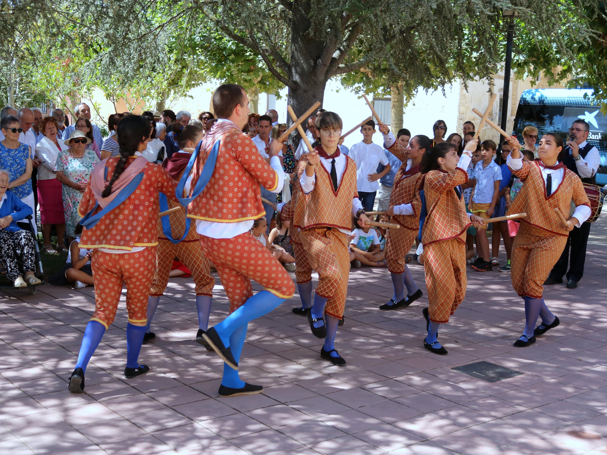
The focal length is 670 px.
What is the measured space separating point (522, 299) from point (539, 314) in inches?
37.9

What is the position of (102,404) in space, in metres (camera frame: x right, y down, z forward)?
(-1.23, 1.09, 4.11)

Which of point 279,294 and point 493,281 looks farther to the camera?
point 493,281

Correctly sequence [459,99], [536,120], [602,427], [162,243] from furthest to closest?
1. [459,99]
2. [536,120]
3. [162,243]
4. [602,427]

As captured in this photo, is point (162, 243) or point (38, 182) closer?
point (162, 243)

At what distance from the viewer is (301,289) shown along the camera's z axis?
244 inches

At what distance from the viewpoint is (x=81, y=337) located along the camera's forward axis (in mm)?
5464

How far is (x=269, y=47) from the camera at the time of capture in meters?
9.51

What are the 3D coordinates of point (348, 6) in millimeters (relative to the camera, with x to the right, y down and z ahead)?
(490, -2383, 7240)

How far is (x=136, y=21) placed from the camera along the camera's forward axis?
902 centimetres

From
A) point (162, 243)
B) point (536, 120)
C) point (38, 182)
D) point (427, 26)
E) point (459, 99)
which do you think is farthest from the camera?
point (459, 99)

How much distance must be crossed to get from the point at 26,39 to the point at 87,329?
429cm

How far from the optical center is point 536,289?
5.52 meters

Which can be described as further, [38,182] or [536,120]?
[536,120]

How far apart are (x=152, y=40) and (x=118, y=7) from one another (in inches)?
74.3

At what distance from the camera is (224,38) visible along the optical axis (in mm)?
13074

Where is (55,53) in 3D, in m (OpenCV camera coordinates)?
(-3.02, -2.12, 8.16)

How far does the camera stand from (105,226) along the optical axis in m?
4.27

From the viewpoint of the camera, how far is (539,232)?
5580 mm

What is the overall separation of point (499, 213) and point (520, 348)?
12.9ft

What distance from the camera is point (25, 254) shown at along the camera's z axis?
677cm

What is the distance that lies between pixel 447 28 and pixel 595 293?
137 inches

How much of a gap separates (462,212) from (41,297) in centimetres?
421
